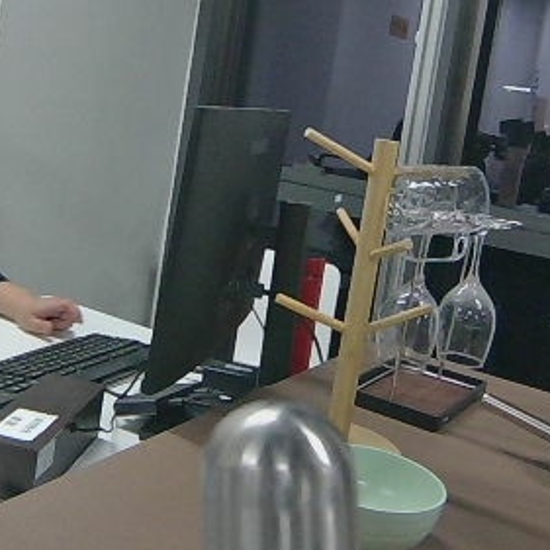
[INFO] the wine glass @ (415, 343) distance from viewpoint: 115.0 cm.
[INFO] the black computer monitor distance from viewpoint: 111.9 cm.
